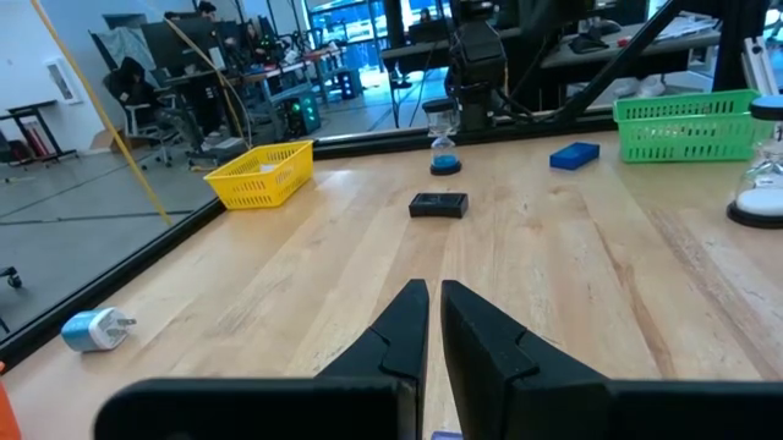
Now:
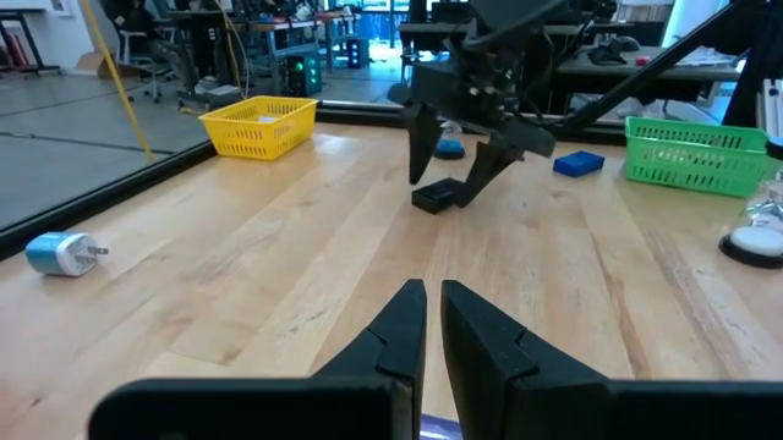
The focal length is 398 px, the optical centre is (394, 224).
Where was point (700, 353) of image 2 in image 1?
[719, 327]
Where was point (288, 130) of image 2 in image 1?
[288, 174]
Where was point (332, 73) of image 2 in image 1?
[328, 108]
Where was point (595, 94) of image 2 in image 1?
[583, 83]
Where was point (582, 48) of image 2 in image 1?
[564, 39]
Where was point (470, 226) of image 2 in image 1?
[474, 237]
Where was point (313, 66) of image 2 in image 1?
[309, 105]
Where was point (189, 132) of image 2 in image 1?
[202, 189]
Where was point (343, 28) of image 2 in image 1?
[332, 63]
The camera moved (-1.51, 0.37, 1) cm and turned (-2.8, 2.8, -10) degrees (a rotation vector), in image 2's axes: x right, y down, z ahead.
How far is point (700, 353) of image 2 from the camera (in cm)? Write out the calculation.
Same point in image 1: (719, 327)
Lens distortion: small
Corrected for the turn = (719, 327) rotated by (2.8, -2.8, 10) degrees = (664, 354)
Parallax in x = 664 - 700 = -36 px
Pixels from centre = 664 - 394 = 270 px
Depth = (focal length * move right - pixels from centre * move ahead) / parallax = (398 * (-1.51) - 270 * 1) / (-36) = (-600.98 - 270) / (-36) = -870.98 / (-36) = 24.2 cm
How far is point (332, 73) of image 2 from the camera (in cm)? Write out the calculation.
Same point in image 1: (328, 108)
Lens distortion: small
Corrected for the turn = (328, 108) rotated by (2.8, -2.8, 10) degrees = (330, 74)
Parallax in x = 330 - 332 = -2 px, too small to triangulate
Estimated depth ≈ 451.7 cm
